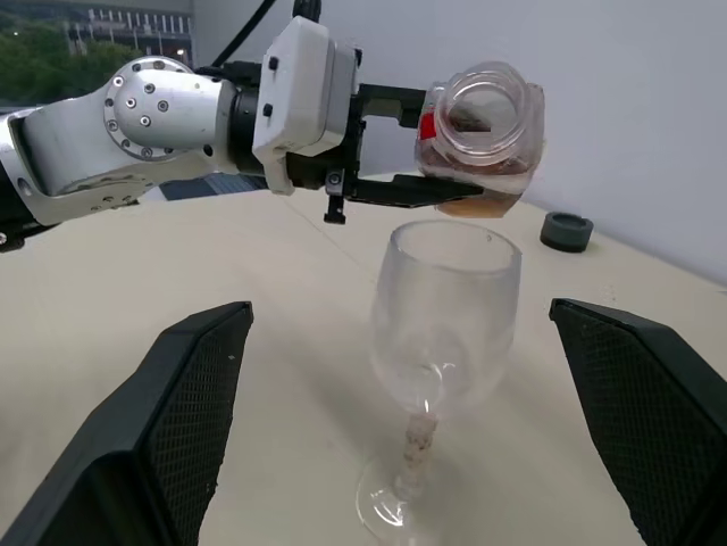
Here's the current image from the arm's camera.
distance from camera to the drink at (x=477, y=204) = 24.5 cm.
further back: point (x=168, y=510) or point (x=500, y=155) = Point (x=500, y=155).
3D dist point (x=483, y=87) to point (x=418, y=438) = 19.3 cm.
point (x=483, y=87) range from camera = 20.6 cm.
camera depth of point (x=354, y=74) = 20.3 cm.
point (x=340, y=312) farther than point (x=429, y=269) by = 24.7 cm.
